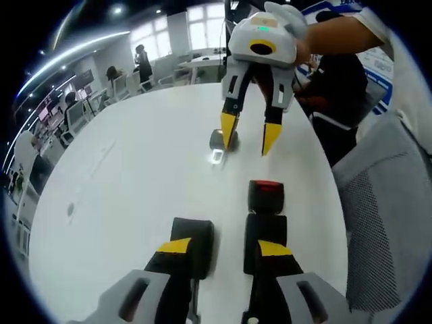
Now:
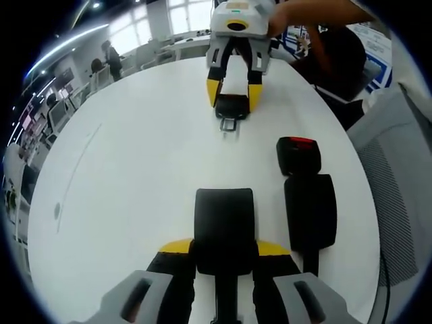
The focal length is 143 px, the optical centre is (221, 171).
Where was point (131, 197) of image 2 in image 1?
[132, 208]
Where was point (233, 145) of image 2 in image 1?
[215, 180]
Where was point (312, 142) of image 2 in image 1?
[278, 185]
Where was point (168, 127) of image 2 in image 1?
[169, 156]
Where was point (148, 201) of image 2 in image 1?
[144, 213]
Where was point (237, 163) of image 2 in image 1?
[214, 196]
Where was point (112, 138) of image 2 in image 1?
[124, 155]
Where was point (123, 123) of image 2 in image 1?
[134, 143]
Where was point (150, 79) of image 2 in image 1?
[164, 101]
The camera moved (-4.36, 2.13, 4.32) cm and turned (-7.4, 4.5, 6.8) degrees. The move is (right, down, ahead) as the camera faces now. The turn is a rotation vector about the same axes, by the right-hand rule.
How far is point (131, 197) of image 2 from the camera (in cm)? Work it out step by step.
Match in image 1: (132, 208)
Lens distortion: too large to triangulate
Depth ≈ 15.4 cm
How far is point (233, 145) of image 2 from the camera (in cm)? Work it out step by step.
Match in image 1: (215, 180)
Lens distortion: small
Without the rotation = (215, 180) rotated by (7.4, -4.5, -6.8) degrees = (204, 163)
Shift in x = 204 − 233 = -29 px
Pixels from centre = 204 − 221 = -17 px
Depth = (focal length × move right − pixels from centre × move ahead) ÷ shift = (143 × (-4.36) − (-17) × 4.32) ÷ (-29) = (-623.48 − (-73.44)) ÷ (-29) = -550.04 ÷ (-29) = 19.0 cm
